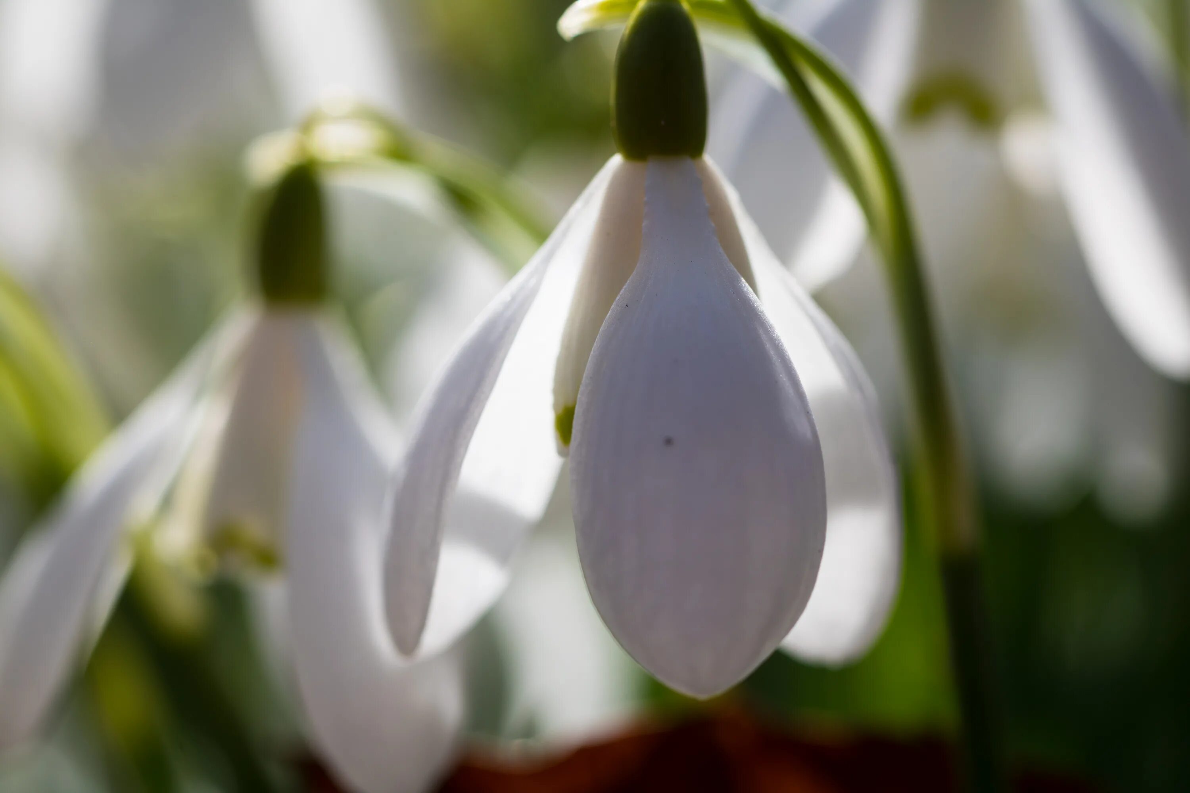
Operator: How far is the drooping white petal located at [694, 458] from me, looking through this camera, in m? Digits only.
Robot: 0.082
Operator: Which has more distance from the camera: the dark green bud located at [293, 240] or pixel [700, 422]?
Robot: dark green bud located at [293, 240]
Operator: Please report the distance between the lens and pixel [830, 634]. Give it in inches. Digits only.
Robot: 3.7
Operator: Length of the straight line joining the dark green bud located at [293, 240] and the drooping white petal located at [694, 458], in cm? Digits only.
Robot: 3.6
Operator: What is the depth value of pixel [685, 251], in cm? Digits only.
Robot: 8.8
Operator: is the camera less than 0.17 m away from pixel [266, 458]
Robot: yes
